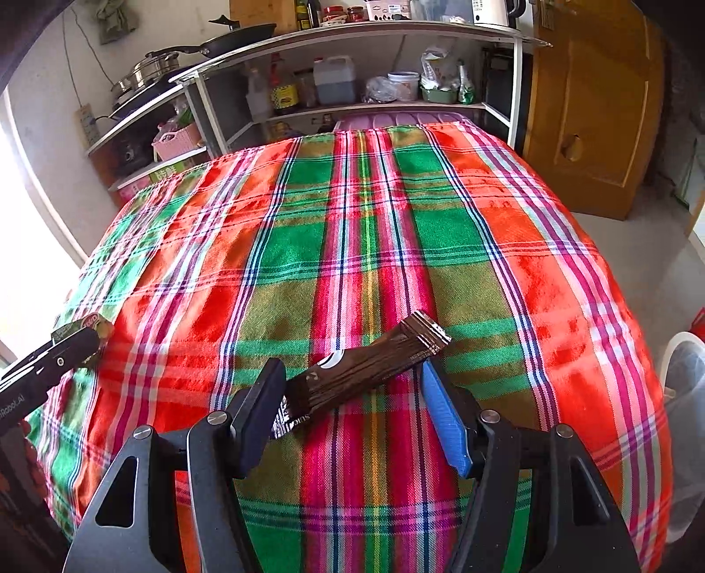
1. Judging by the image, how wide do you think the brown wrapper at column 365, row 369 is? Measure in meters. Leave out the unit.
0.021
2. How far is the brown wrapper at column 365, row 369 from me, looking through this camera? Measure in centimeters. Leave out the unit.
11.9
